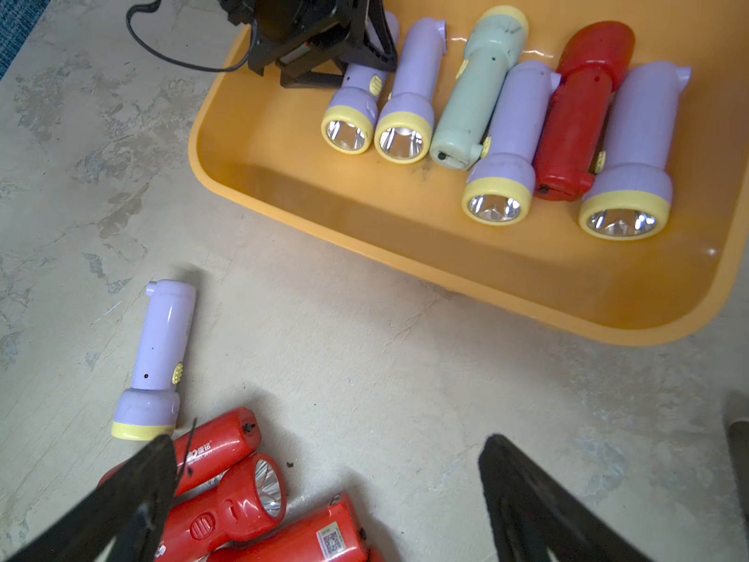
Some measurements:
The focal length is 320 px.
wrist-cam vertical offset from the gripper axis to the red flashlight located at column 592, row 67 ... 115 millimeters up
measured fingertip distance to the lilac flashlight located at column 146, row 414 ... 213 millimeters
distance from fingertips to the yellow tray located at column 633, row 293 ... 246 millimeters
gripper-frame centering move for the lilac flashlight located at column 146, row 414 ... 144 millimeters left, 110 millimeters down
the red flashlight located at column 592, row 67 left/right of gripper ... right
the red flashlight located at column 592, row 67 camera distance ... 236 millimeters
